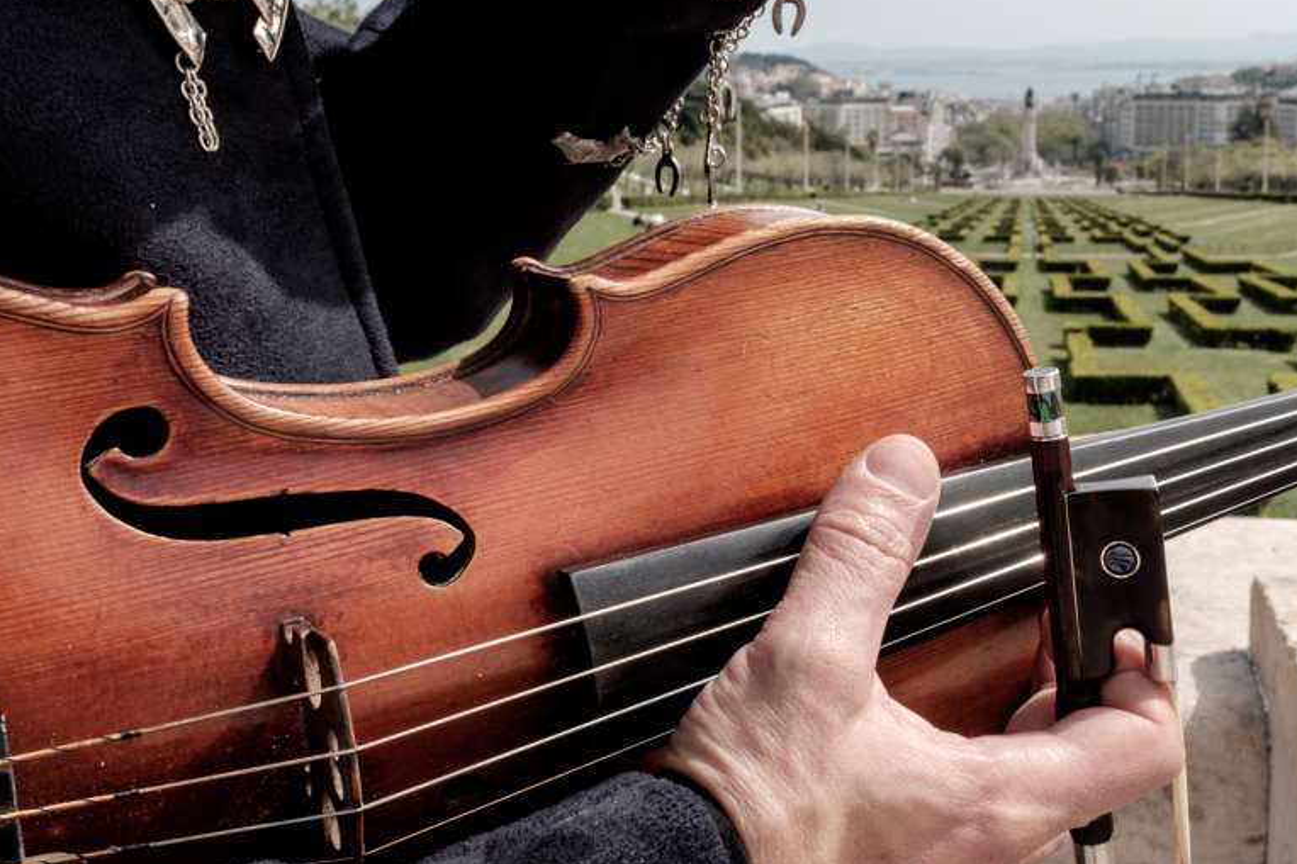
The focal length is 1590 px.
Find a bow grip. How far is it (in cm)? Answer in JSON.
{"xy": [1109, 586], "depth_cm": 31.8}
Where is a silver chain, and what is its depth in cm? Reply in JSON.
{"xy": [722, 67], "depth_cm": 43.6}
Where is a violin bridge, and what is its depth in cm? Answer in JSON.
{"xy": [326, 740], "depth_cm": 28.1}
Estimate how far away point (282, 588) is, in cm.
28.4
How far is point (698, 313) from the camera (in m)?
0.34
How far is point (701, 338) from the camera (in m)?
0.34
